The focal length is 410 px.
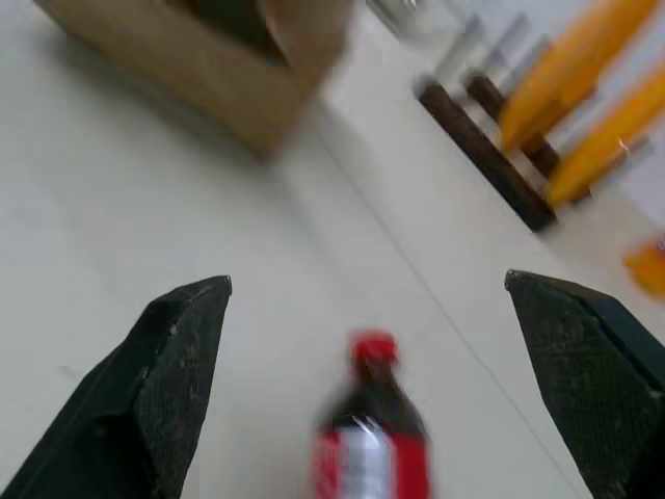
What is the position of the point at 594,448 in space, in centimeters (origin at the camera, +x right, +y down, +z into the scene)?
(4.6, 3.4, 7.0)

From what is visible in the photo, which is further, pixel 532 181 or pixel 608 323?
pixel 532 181

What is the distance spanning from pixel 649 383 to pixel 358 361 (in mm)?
162

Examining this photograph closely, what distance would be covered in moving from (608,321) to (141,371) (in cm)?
7.6

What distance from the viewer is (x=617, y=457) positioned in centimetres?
6.5

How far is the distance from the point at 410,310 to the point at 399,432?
132 mm

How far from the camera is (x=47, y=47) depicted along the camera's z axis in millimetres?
262

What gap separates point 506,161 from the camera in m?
0.450

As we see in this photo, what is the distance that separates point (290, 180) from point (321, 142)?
0.192 ft

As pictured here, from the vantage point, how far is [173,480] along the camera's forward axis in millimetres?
70

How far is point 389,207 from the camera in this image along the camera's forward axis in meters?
0.351

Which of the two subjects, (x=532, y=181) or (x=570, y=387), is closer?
(x=570, y=387)

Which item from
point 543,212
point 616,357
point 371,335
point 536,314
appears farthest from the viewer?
point 543,212

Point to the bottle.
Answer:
[369, 438]

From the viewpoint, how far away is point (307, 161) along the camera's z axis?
1.072ft

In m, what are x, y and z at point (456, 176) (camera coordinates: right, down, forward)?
(0.140, -0.080, 0.443)

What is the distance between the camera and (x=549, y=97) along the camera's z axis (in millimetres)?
390

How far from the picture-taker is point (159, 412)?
0.064 metres
